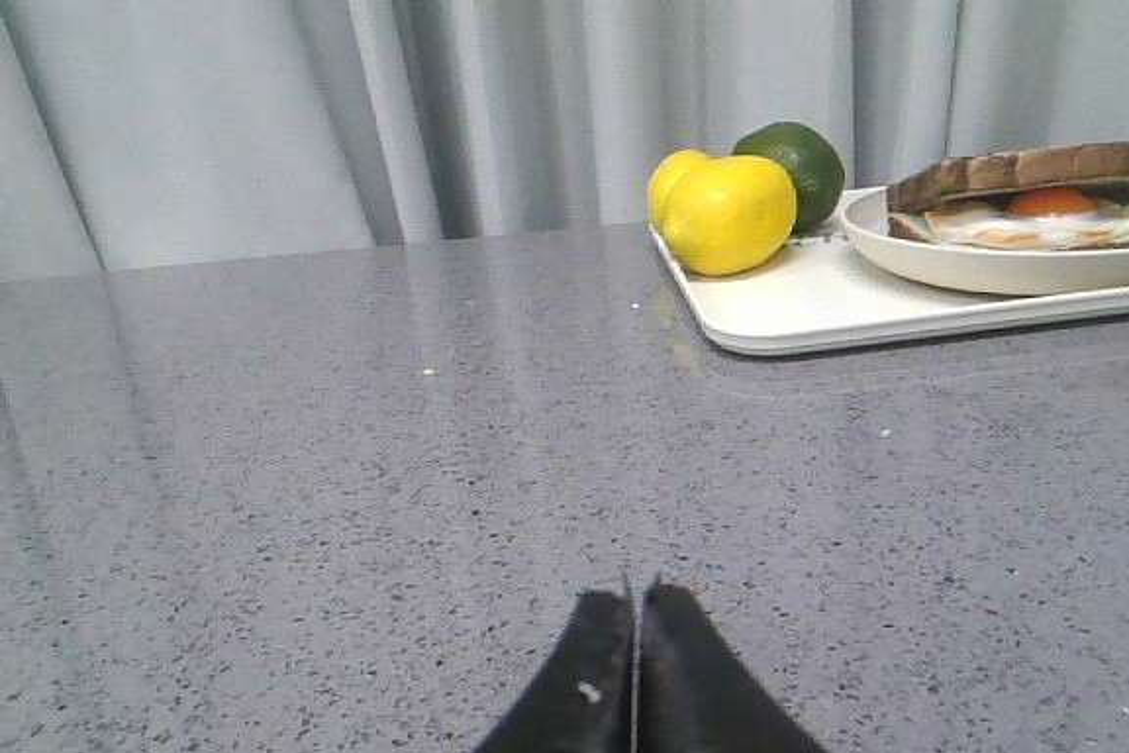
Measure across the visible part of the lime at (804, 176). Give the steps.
True size ≈ 6.6 cm
Endpoints: (766, 126), (830, 210)
Size in pixels = √((830 - 766)² + (210 - 126)²) = 106 px
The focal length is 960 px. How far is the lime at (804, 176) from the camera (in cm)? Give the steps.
Distance from the camera = focal length · true size / size in pixels = 960 · 6.6 / 106 = 59.8 cm
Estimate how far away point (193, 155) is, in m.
0.662
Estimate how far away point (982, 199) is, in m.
0.501
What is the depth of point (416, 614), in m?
0.268
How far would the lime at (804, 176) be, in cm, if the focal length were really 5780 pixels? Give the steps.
Distance from the camera = focal length · true size / size in pixels = 5780 · 6.6 / 106 = 359.9 cm
